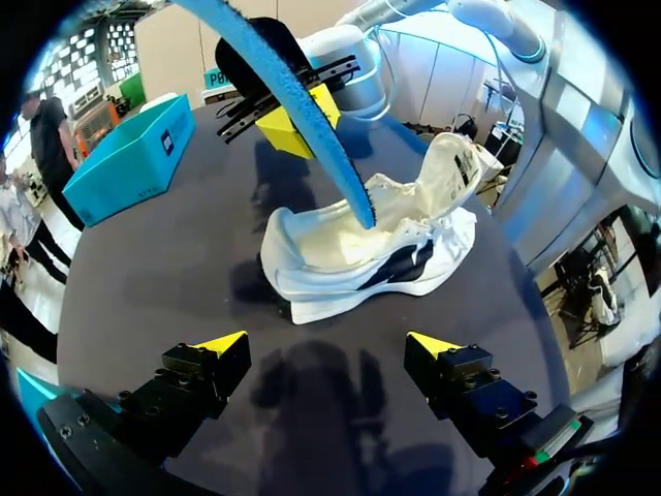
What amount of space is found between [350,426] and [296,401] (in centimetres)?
6.2

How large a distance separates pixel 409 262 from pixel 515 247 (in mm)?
626

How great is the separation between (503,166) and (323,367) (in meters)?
2.52

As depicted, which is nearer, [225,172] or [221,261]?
[221,261]

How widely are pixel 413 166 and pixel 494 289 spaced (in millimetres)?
299

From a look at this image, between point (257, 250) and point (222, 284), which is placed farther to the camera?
point (257, 250)

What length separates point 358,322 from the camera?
0.24 meters

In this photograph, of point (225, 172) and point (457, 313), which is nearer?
point (457, 313)

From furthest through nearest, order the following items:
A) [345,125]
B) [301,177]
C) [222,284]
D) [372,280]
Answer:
[345,125]
[301,177]
[222,284]
[372,280]

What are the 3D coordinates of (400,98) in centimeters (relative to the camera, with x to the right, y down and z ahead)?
(78.5, -169.6, 186.5)

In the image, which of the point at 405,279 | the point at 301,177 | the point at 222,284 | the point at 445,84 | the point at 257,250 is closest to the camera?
the point at 405,279

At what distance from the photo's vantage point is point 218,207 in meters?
0.33

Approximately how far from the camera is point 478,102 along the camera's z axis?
1.76 meters

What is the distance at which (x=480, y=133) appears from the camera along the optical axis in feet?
6.32

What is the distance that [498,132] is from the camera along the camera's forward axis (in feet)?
5.15

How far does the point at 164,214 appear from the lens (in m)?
0.32

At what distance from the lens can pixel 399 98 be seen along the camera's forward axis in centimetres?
186.4

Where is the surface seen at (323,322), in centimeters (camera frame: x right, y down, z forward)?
(-0.5, 7.8, 23.5)

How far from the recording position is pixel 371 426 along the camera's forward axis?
0.17m

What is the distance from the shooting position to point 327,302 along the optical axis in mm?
223

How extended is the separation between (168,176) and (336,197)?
376 mm

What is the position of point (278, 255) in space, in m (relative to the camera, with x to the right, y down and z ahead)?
(-0.039, 0.002, 0.167)

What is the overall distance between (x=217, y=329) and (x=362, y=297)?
6.77 inches
